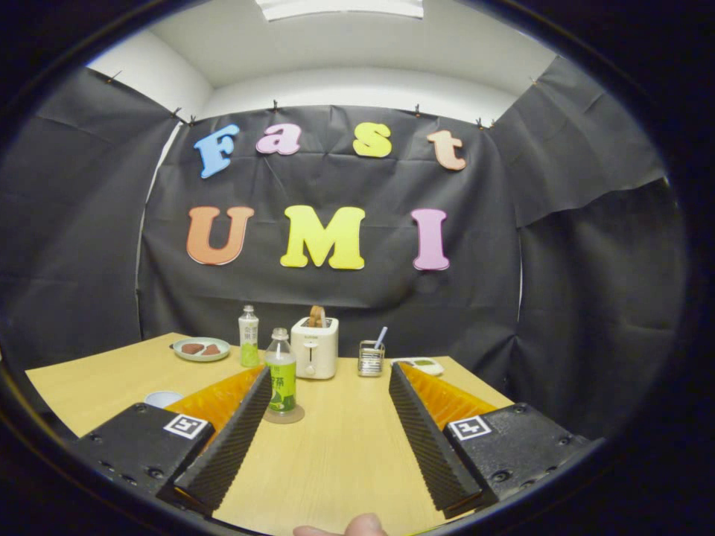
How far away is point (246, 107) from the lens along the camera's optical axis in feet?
3.353

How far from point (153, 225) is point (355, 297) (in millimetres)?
1057

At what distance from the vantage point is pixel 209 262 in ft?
2.856

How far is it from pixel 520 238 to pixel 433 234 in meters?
0.400

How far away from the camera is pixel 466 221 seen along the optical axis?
2.988 feet

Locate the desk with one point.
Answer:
(336,454)

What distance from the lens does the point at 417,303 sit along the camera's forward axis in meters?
0.906

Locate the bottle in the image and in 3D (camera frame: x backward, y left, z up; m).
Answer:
(281, 372), at (-0.387, 0.137, -0.222)

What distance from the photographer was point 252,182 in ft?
3.074

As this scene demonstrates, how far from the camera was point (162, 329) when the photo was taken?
80.8cm

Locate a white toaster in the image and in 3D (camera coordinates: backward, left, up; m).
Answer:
(315, 347), at (-0.599, 0.109, -0.242)

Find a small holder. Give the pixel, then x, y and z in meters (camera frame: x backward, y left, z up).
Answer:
(371,357), at (-0.659, -0.045, -0.301)

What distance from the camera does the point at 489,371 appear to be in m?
0.813

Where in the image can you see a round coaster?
[284,417]

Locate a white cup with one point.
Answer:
(162,398)

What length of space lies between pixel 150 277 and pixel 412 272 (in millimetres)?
1192

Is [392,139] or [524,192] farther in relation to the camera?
[392,139]

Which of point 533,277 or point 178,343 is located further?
point 533,277

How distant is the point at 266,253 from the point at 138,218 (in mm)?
755

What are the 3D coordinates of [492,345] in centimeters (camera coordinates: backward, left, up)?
(-82.7, -56.9, -36.0)

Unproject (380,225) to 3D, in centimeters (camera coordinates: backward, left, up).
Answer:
(-94.0, -9.2, 19.1)

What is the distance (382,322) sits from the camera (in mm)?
899

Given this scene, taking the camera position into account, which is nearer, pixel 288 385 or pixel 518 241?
pixel 288 385
